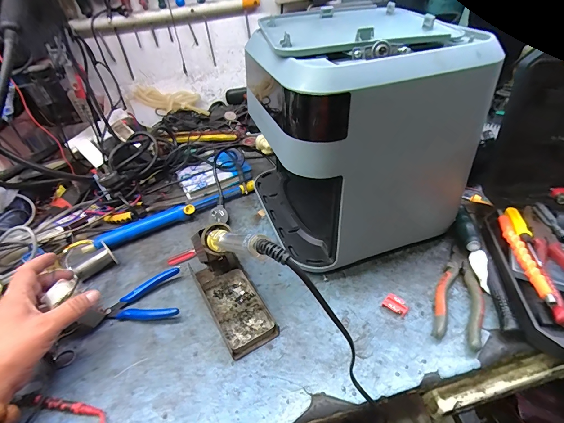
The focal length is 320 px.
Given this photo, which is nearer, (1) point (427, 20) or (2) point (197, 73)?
(1) point (427, 20)

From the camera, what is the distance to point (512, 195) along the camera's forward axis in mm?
543

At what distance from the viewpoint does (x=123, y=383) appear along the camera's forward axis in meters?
0.401

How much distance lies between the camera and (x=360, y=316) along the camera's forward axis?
0.448 m

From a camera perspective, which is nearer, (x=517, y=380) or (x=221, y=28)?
(x=517, y=380)

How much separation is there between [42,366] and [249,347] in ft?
0.886

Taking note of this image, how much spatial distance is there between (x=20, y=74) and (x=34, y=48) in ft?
0.181

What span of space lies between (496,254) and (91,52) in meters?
0.916

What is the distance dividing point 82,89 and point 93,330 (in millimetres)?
448

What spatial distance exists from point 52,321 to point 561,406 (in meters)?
1.495

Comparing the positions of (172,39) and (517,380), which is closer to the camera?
(517,380)

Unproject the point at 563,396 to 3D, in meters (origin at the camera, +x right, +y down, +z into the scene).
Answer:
(0.944, 0.618, 1.104)

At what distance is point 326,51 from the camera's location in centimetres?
35.6

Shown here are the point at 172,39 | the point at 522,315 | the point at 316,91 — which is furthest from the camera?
the point at 172,39

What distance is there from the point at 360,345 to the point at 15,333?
0.398 meters

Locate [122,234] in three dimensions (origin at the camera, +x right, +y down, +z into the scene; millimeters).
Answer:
(-286, 41, 578)

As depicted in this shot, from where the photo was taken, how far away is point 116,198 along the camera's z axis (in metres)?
0.632

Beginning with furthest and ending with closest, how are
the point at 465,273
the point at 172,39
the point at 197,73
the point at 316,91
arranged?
the point at 197,73, the point at 172,39, the point at 465,273, the point at 316,91

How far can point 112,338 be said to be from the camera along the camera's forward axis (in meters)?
0.447

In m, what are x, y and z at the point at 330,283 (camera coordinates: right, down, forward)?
(0.073, 0.108, 0.492)

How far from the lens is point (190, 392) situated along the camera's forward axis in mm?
387

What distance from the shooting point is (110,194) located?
2.044 ft

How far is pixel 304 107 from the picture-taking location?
34.9 cm
